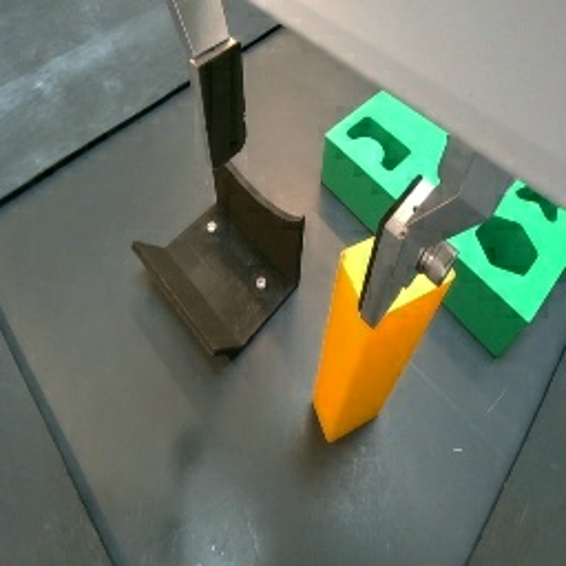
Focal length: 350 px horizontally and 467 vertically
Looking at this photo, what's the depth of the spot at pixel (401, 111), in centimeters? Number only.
39

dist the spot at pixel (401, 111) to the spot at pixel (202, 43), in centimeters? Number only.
32

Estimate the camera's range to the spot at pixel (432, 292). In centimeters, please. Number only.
16

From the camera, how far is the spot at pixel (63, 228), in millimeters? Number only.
372

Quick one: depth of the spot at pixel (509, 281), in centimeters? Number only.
29

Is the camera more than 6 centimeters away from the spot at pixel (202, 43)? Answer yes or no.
Yes

